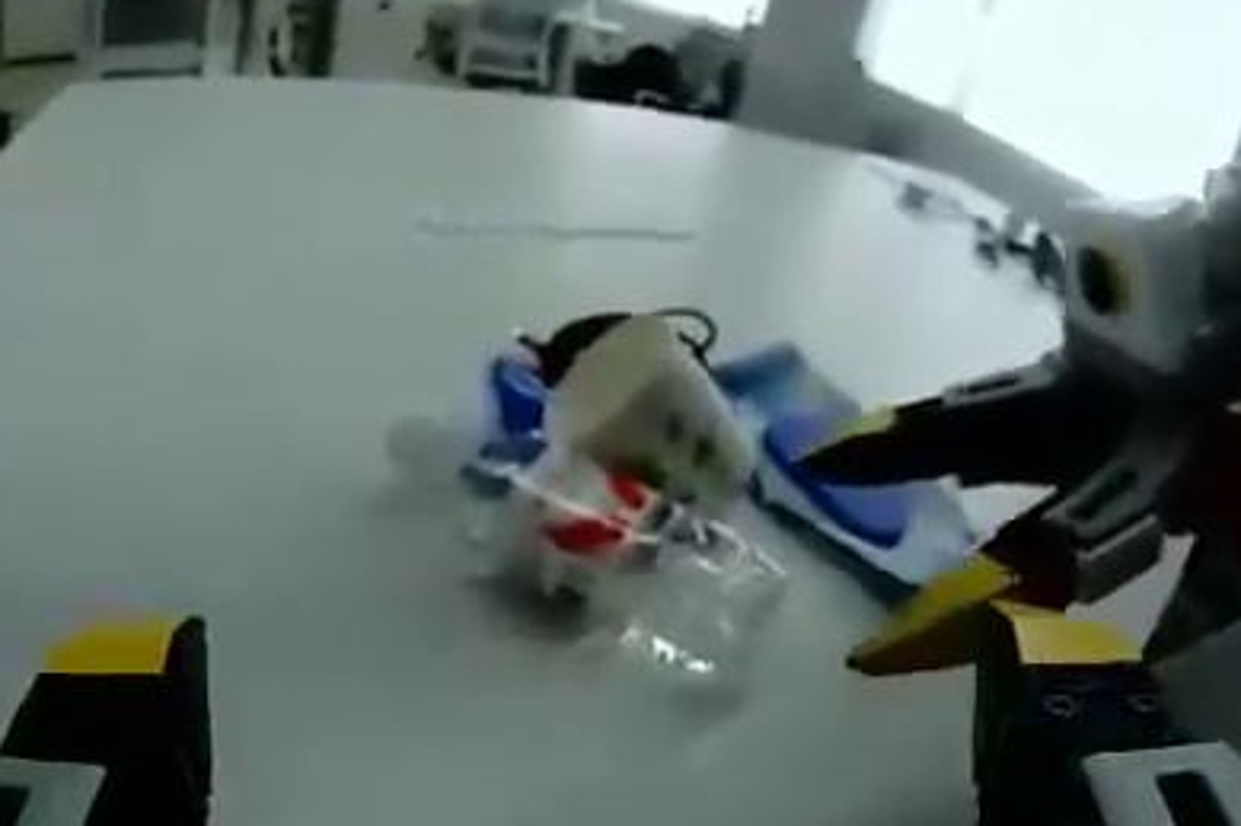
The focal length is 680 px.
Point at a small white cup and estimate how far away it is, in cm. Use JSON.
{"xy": [642, 409], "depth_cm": 27.5}
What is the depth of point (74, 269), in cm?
38.7
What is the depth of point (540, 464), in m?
0.266
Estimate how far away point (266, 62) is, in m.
2.459
